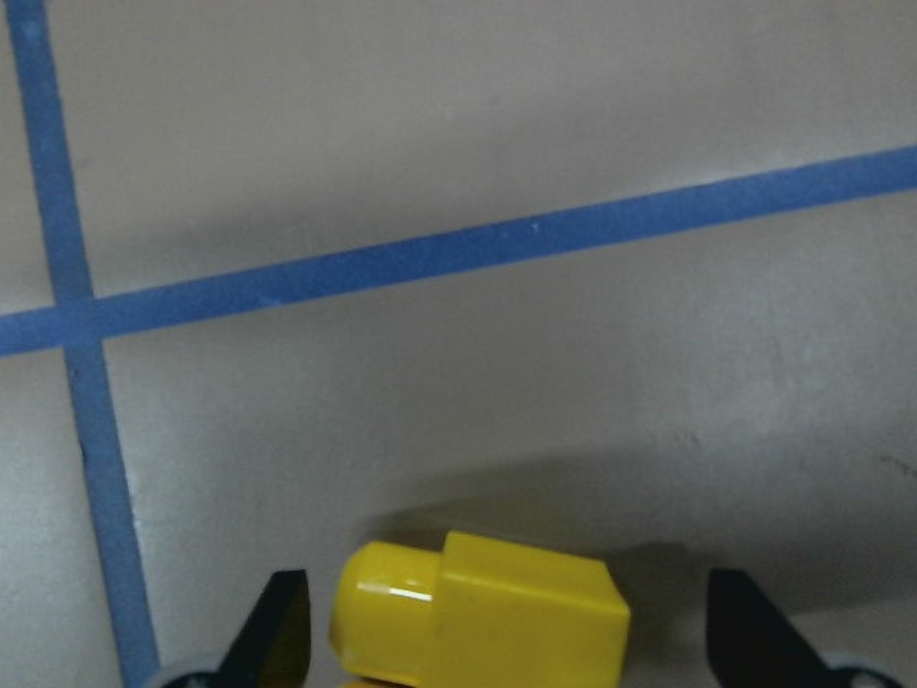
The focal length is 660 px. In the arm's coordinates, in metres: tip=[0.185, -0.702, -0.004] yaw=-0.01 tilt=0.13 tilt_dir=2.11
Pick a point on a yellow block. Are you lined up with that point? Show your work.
Yellow block: pixel (489, 612)
Going straight down, the gripper lands at: (513, 584)
Offset right in the picture ≈ -0.004 m
Offset up in the picture ≈ 0.006 m (measured in the arm's xy plane; from this camera angle, the point appears below the landing spot)
Picture right, in the arm's axes = (cos(yaw), sin(yaw)) = (cos(-0.01), sin(-0.01)) = (1.000, -0.010)
Picture up, in the arm's axes = (-sin(yaw), cos(yaw)) = (0.010, 1.000)
Move = offset right × picture right + offset up × picture up = -0.004 × (1.000, -0.010) + 0.006 × (0.010, 1.000) = (-0.004, 0.006) m
New position = tip + move = (0.185, -0.702) + (-0.004, 0.006) = (0.181, -0.696) m
Distance to move = √((-0.004)² + 0.006²) = 0.007 m
Lined up (within 0.02 m)? 0.007 < 0.02, so yes
